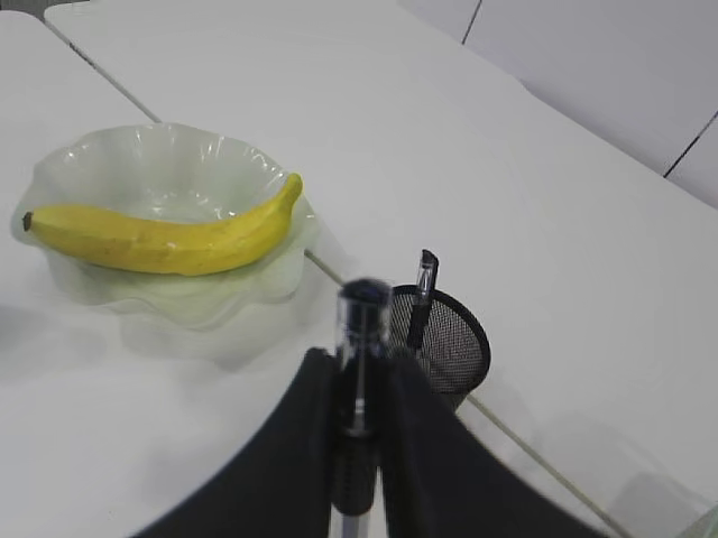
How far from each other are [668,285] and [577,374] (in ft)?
0.72

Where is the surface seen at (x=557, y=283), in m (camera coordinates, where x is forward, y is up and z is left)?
(0.586, -0.038, -0.208)

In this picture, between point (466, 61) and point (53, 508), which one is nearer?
point (53, 508)

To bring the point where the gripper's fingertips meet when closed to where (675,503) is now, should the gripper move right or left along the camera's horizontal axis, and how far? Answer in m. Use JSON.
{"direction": "right", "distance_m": 0.247}

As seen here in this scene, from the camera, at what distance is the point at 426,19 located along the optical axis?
1033 millimetres

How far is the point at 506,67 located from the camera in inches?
38.05

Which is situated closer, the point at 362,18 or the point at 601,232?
the point at 601,232

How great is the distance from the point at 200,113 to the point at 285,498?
617 mm

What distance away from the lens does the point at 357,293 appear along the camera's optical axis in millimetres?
109

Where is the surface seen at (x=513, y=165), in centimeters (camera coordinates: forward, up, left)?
(73.9, 11.0, -20.3)

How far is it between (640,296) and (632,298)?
0.01 metres

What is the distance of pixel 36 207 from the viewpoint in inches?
15.62

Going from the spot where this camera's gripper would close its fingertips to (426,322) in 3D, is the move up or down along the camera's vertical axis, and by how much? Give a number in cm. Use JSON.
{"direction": "down", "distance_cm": 2.6}

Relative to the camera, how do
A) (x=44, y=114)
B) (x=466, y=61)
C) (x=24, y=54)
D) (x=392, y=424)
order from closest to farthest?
(x=392, y=424) < (x=44, y=114) < (x=24, y=54) < (x=466, y=61)

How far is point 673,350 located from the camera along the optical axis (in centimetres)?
55.8

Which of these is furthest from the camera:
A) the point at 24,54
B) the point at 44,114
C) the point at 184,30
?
the point at 184,30

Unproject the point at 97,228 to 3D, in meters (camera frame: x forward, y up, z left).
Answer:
(0.402, 0.014, 0.192)

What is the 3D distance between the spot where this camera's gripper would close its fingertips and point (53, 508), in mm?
287

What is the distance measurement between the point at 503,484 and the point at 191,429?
33.8 cm

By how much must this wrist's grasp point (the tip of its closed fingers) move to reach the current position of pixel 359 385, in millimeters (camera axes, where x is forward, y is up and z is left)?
(-14, -1, -1)

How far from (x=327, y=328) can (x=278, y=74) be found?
1.376 feet

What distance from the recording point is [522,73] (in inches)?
37.39

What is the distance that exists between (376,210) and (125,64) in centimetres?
35.2

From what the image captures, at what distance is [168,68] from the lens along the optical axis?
2.220ft

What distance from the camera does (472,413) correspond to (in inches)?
17.35

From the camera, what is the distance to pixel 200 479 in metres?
0.35

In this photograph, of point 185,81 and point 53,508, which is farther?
point 185,81
